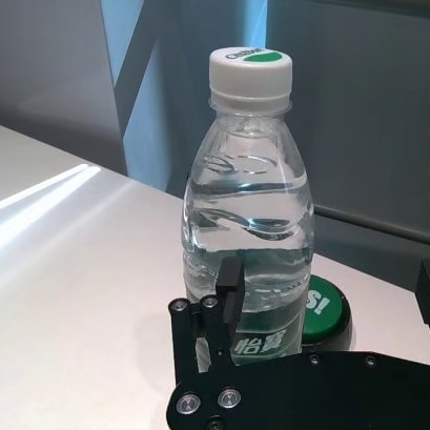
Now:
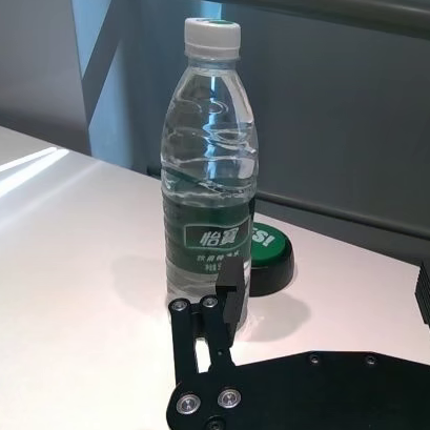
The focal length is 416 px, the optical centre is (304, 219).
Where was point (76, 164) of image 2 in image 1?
[107, 186]
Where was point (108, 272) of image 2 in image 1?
[130, 337]
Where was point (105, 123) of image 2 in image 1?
[141, 132]
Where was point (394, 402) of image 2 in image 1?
on the gripper
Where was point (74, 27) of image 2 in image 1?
[103, 30]
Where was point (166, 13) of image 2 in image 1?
[207, 5]
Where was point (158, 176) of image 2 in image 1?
hidden
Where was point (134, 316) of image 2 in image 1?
[156, 406]
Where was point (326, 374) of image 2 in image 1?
on the gripper
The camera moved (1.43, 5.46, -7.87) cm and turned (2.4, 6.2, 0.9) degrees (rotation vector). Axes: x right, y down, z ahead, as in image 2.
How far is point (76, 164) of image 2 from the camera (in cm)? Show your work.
In image 1: (107, 186)
Lens distortion: small
With the camera's turn undone = (107, 186) rotated by (-2.4, -6.2, -0.9) degrees = (49, 206)
Disparity in y = 206 - 164 = 42 px
Pixels from centre = 206 - 219 = -13 px
Depth = (focal length * move down - pixels from centre * move ahead) / disparity = (416 * 5.46 - (-13) * (-7.87)) / 42 = (2271.36 - 102.31) / 42 = 2169.05 / 42 = 51.6 cm
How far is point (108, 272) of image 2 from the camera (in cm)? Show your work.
In image 1: (130, 337)
Lens distortion: small
With the camera's turn undone = (130, 337) rotated by (-2.4, -6.2, -0.9) degrees = (74, 366)
Disparity in y = 366 - 272 = 94 px
Pixels from centre = 366 - 219 = 147 px
Depth = (focal length * move down - pixels from centre * move ahead) / disparity = (416 * 5.46 - 147 * (-7.87)) / 94 = (2271.36 - (-1156.89)) / 94 = 3428.25 / 94 = 36.5 cm
